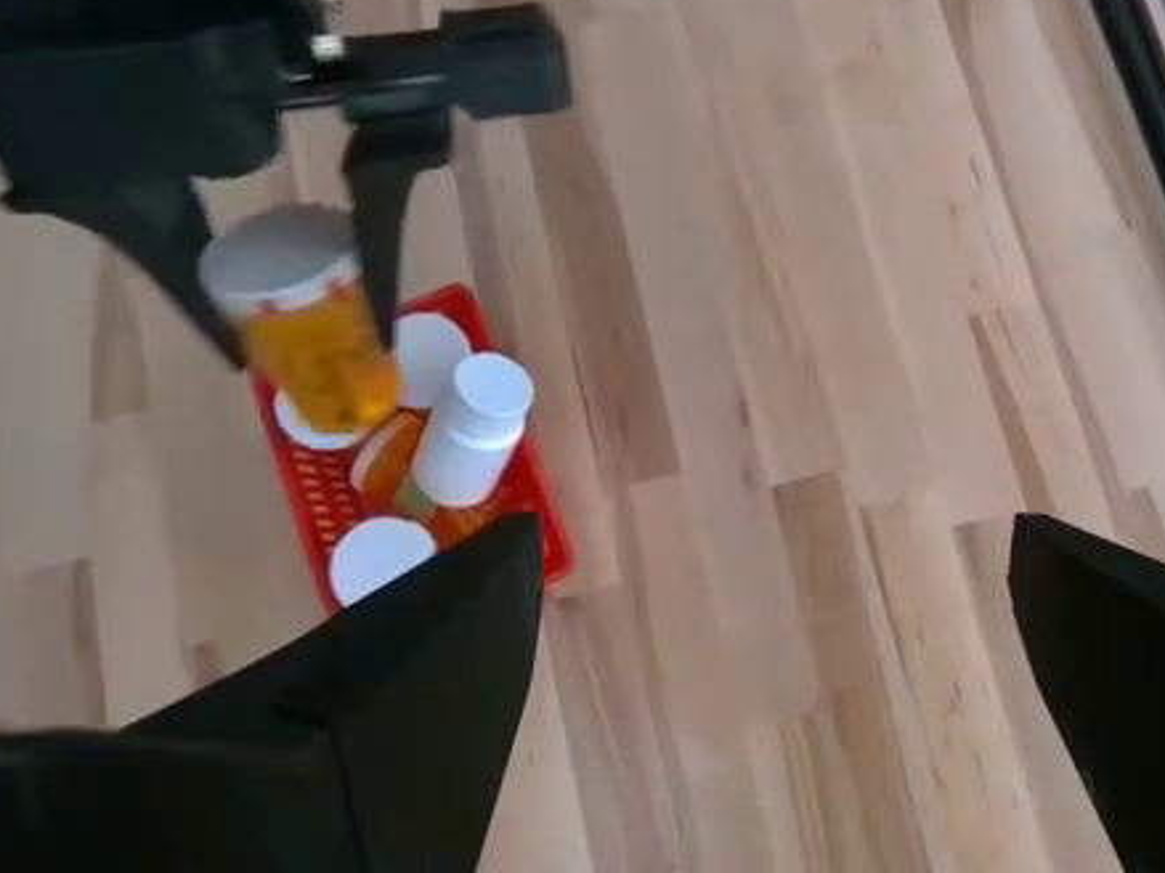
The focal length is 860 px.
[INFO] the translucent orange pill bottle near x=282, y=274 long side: 7.6 centimetres
